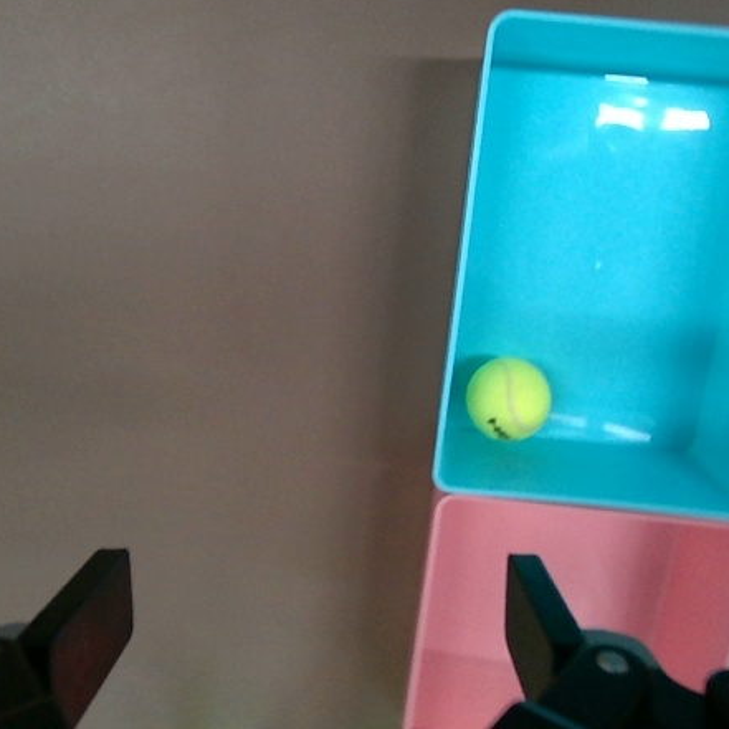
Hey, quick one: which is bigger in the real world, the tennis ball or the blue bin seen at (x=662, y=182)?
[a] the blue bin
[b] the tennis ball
a
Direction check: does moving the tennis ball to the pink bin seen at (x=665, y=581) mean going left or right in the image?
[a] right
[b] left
a
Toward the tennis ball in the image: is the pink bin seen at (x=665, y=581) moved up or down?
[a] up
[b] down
a
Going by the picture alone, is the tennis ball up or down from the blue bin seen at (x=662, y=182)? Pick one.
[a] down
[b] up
a
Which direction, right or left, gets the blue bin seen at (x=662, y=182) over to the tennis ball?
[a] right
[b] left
b
